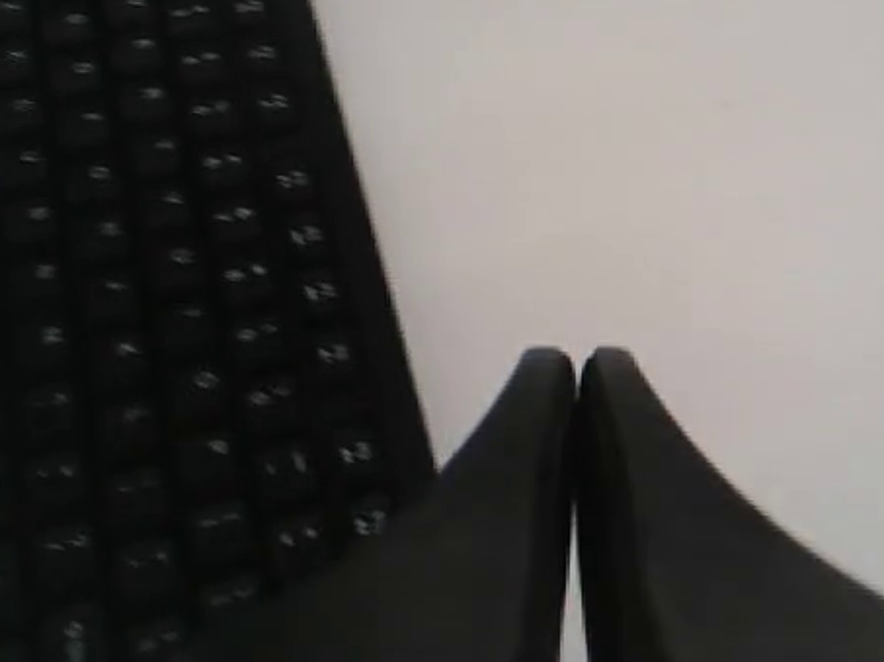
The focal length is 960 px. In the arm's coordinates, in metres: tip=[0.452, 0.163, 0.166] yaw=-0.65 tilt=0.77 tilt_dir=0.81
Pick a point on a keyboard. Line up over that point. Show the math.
Keyboard: at (135, 260)
Where the gripper would land: (488, 556)
Offset right in the image: about -0.109 m
Offset up in the image: about 0.079 m
Image right, in the arm's axes = (cos(yaw), sin(yaw)) = (cos(-0.65), sin(-0.65)) = (0.796, -0.605)
Image up, in the arm's axes = (-sin(yaw), cos(yaw)) = (0.605, 0.796)
Move = offset right * image right + offset up * image up = -0.109 * (0.796, -0.605) + 0.079 * (0.605, 0.796) = (-0.039, 0.129) m
Goal = tip + move = (0.452, 0.163) + (-0.039, 0.129) = (0.413, 0.292) m
Length of the move = sqrt((-0.039)^2 + 0.129^2) = 0.135 m
Already lined up (within 0.02 m)? 0.135 >= 0.02, so no
